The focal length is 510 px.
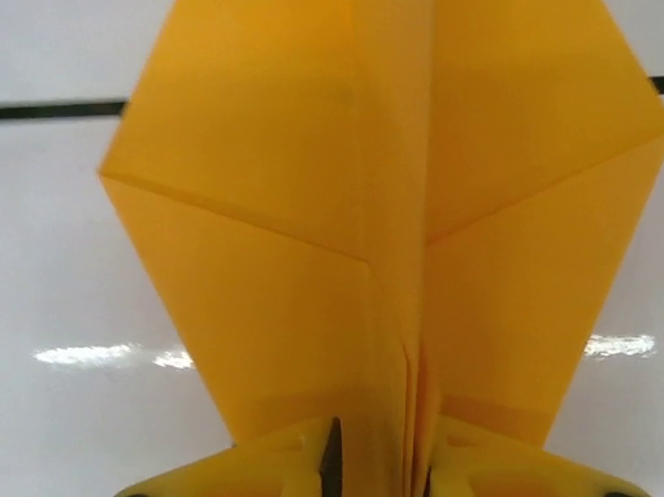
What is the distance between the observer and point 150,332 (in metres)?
0.108

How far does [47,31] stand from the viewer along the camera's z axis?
0.370ft

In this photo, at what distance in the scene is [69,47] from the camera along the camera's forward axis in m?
0.112

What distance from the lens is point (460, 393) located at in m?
0.098

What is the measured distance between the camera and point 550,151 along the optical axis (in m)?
0.099

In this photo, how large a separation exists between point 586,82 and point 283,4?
63 mm

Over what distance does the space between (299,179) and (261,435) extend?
0.168 feet

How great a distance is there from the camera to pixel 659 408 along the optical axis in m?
0.100

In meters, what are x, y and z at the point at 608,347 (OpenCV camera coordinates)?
(0.057, 0.020, 0.101)

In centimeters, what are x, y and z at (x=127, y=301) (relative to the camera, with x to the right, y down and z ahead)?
(-4.2, 1.1, 10.8)

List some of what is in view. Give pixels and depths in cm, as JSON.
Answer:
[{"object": "paper plane", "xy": [338, 196], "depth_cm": 10.3}, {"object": "white gridded tabletop", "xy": [26, 261], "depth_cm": 11.0}]

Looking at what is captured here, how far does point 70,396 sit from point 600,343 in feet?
0.359

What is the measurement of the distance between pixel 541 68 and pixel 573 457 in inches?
3.10

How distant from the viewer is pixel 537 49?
100 millimetres

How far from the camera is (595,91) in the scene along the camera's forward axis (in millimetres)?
99
